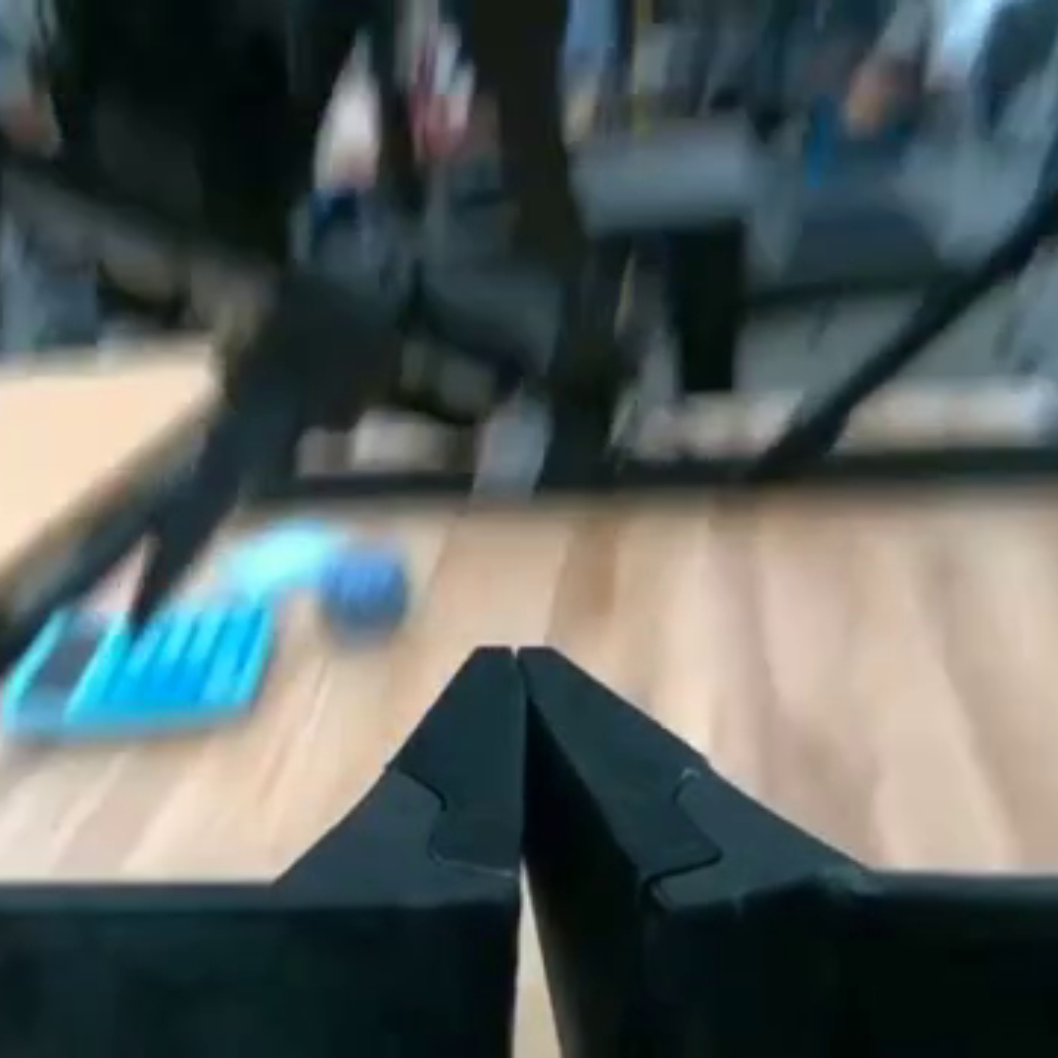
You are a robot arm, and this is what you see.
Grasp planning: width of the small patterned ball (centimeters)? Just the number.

5.6

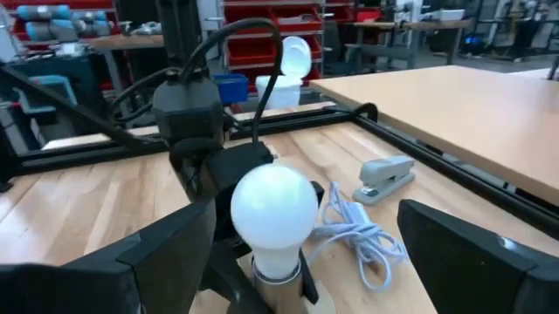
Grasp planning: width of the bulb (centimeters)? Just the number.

5.4

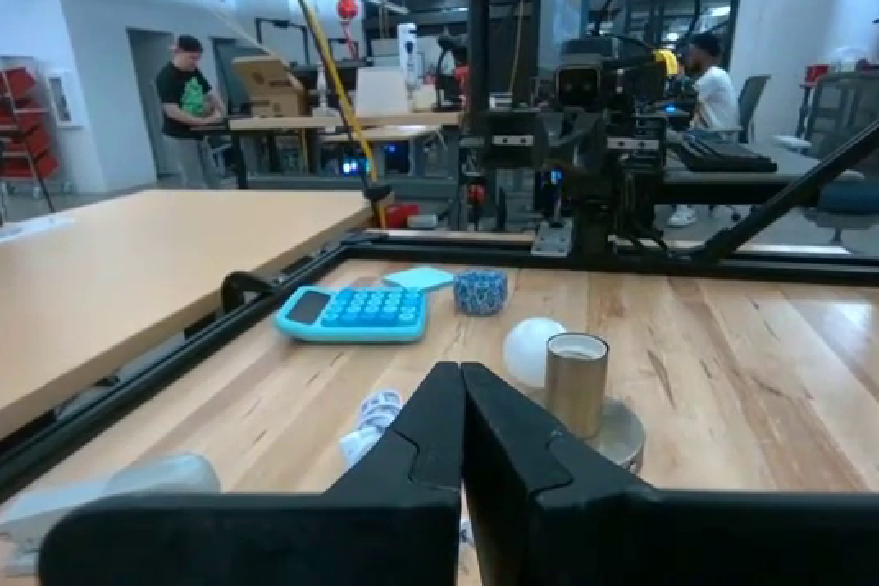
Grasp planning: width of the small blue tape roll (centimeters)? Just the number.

5.7

